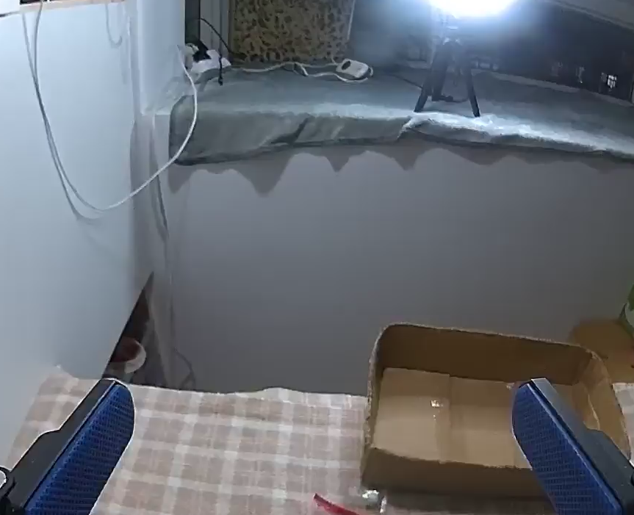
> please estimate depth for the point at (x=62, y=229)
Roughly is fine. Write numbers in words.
fifty-one centimetres
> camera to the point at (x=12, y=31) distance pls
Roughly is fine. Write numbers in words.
thirty-three centimetres
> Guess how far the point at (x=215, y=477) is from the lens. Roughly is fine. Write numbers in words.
thirty-seven centimetres
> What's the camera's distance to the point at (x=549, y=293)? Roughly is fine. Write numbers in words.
ninety-two centimetres
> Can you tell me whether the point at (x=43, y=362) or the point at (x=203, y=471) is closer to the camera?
the point at (x=203, y=471)
